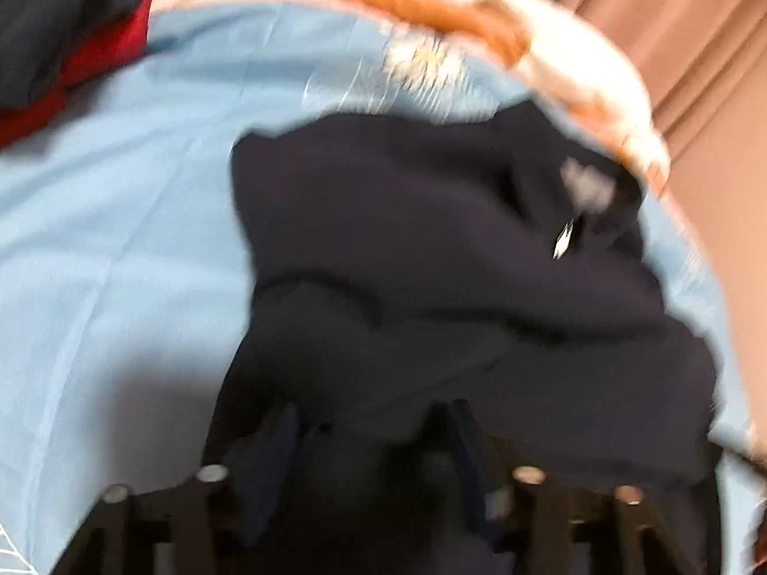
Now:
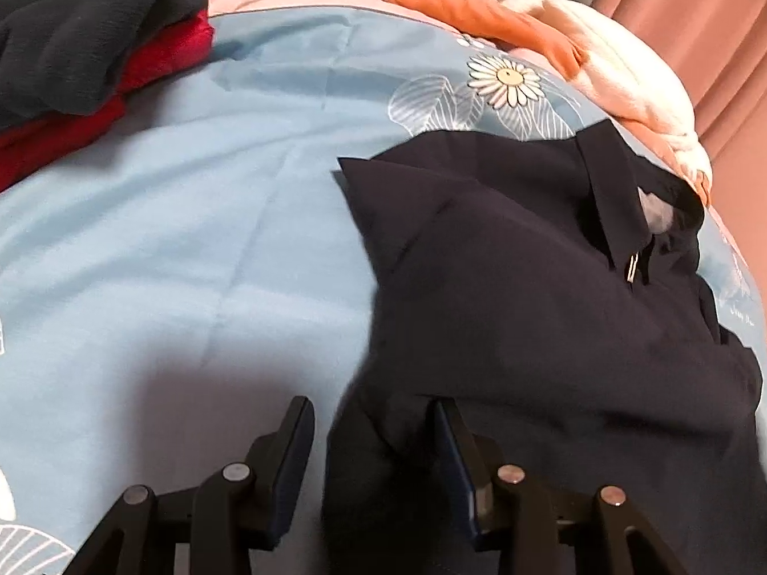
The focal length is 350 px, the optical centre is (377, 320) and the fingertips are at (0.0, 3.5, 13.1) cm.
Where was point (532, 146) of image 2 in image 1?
[449, 128]
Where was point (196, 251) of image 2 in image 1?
[99, 225]
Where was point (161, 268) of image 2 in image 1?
[69, 239]
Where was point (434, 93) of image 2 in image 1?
[348, 80]
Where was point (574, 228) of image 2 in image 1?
[492, 207]
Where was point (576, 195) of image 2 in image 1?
[495, 174]
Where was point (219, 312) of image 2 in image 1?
[109, 275]
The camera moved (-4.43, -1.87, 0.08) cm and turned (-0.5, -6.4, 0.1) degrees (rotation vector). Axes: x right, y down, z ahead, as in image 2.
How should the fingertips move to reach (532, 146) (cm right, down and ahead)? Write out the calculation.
Match in image 1: (449, 128)
Lens distortion: too large to triangulate
Depth ≈ 23.6 cm
Right of the camera ≈ 12.4 cm
Down from the camera ≈ -14.0 cm
Offset = (right, down, depth) − fingertips = (12.4, -14.0, 23.6) − (0.0, 3.5, 13.1) = (12.4, -17.5, 10.5) cm
Is that point where the fingertips would close? no
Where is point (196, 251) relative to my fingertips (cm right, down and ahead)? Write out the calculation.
Match in image 1: (99, 225)
Lens distortion: too large to triangulate
Depth ≈ 15.5 cm
Right of the camera ≈ -9.0 cm
Down from the camera ≈ -3.4 cm
Offset = (right, down, depth) − fingertips = (-9.0, -3.4, 15.5) − (0.0, 3.5, 13.1) = (-9.0, -6.9, 2.4) cm
Is that point where the fingertips would close? no
